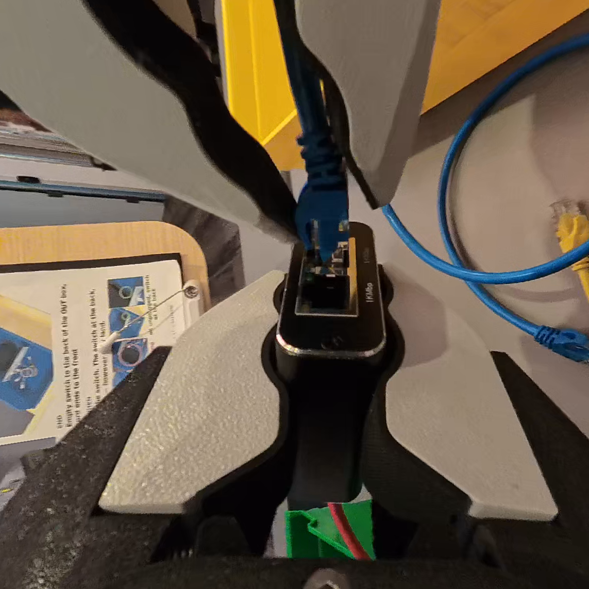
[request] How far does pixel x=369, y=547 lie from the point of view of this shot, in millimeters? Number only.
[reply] 252
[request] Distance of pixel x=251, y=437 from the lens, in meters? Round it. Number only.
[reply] 0.07
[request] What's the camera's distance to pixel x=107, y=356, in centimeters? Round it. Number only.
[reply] 38
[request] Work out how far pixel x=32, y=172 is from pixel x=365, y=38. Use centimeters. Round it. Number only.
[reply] 448
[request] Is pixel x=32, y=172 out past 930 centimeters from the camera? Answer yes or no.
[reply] no
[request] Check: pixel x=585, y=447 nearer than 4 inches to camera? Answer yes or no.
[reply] yes
